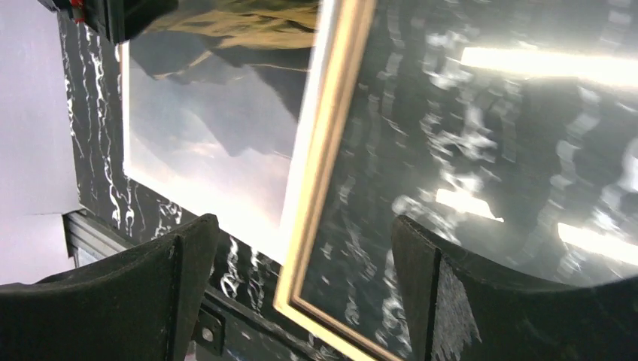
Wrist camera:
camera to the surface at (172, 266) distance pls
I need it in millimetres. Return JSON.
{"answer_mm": 102}
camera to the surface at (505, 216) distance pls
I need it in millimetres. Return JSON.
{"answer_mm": 246}
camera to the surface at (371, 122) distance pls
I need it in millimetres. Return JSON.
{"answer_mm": 281}
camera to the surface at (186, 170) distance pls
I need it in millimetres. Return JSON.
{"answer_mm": 413}
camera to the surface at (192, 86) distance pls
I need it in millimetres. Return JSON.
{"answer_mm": 373}
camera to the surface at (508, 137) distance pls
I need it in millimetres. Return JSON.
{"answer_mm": 233}
